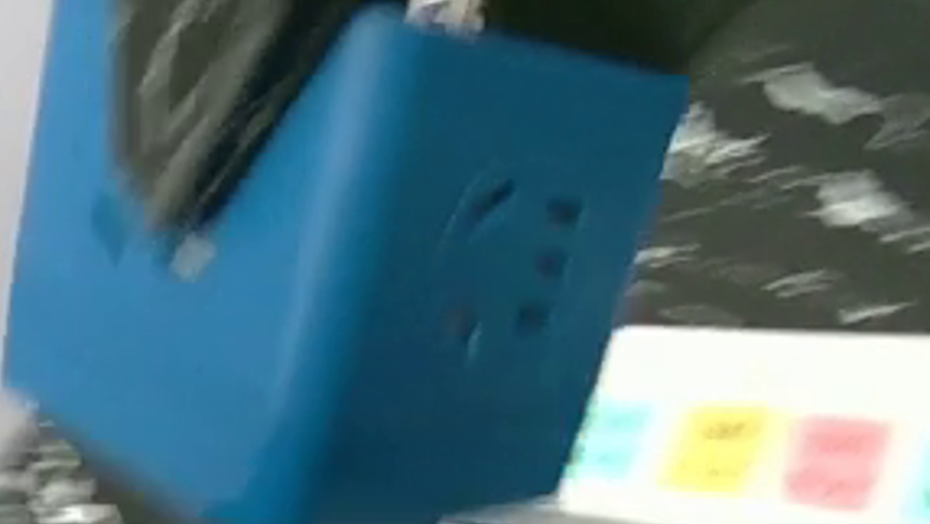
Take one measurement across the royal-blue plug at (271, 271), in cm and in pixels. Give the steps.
Real span ~ 7.5 cm
Edge pixels: (24, 220), (607, 342)
Span in pixels = sqrt((607 - 24)**2 + (342 - 220)**2) = 596 px
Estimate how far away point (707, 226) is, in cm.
52.0
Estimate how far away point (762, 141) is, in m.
0.526
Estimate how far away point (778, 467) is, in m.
0.404
